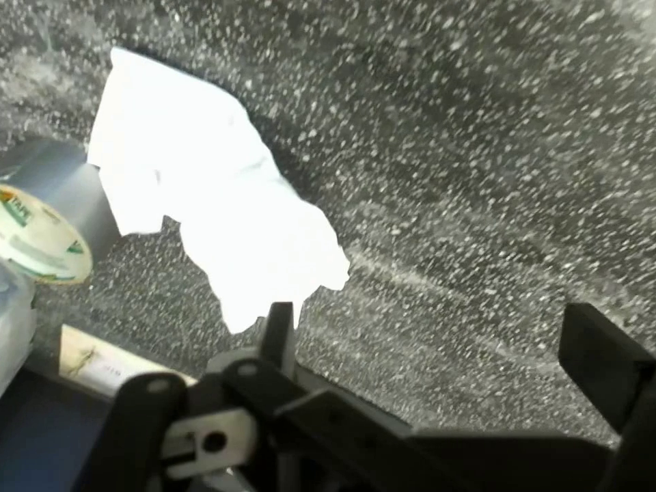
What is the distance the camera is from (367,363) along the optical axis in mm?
411

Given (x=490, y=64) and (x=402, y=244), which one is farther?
(x=402, y=244)

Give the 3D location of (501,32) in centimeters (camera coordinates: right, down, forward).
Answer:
(7.2, -8.9, 20.8)

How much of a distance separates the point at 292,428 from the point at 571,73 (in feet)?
0.65

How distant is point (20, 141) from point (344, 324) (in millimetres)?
250

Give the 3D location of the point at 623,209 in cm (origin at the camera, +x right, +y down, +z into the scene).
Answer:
(15.0, -1.9, 25.4)

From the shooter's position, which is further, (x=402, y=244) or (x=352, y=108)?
(x=402, y=244)

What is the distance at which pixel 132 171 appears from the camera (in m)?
0.29

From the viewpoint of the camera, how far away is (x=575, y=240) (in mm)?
274

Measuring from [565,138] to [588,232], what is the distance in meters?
0.06

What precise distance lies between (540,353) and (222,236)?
0.773ft

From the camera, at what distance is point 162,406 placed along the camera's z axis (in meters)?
0.10

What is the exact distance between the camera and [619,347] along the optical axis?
11.9cm

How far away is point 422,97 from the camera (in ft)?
0.78

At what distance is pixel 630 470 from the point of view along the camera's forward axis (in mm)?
75

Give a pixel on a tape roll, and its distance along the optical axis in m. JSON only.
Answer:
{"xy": [27, 233], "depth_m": 0.356}

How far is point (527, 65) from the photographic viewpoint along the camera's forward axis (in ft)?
0.71

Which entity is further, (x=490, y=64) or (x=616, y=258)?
(x=616, y=258)
